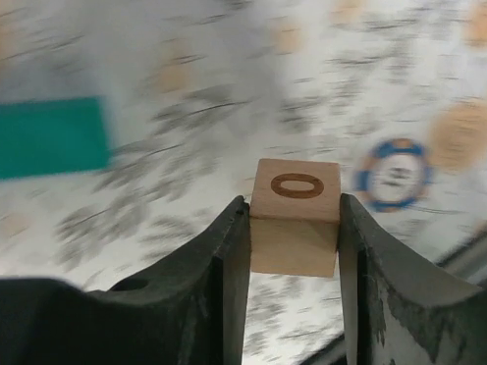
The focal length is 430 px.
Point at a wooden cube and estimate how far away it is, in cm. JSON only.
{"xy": [295, 202], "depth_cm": 14.2}
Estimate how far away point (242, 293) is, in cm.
12.2
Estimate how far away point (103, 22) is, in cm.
15.1
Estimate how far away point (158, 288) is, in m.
0.07
